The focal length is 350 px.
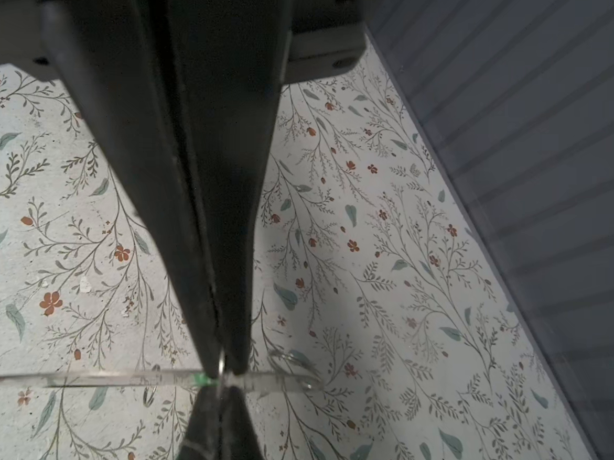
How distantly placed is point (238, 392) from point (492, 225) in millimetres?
636

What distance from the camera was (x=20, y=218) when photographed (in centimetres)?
27.6

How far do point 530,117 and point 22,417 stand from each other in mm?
698

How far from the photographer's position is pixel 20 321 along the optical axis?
0.250m

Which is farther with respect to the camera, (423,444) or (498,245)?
(498,245)

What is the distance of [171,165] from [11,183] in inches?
13.35

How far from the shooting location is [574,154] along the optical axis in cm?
56.2

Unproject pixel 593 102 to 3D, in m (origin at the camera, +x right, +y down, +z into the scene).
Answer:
(0.349, -0.154, 0.541)

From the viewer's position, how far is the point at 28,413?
0.768 ft

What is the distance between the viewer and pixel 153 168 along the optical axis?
6.2 centimetres

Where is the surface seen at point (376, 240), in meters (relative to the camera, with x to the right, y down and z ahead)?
(0.084, 0.012, 0.510)

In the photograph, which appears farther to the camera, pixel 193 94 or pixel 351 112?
pixel 351 112

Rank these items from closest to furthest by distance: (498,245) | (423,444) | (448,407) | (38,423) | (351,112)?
(38,423), (423,444), (448,407), (351,112), (498,245)

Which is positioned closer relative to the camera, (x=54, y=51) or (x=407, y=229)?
(x=54, y=51)

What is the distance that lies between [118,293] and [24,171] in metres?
0.151

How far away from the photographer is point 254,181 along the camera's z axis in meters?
0.067

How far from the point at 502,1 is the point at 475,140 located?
19.6cm

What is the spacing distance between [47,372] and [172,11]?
11.96 inches

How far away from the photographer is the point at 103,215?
0.320 m

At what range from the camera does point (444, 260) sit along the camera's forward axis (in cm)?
56.3

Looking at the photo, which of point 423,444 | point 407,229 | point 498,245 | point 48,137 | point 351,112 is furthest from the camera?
point 498,245

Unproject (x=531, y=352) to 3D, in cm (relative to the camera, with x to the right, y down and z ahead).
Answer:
(28.6, 15.0, 57.1)

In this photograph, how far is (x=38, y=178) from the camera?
29.7 centimetres
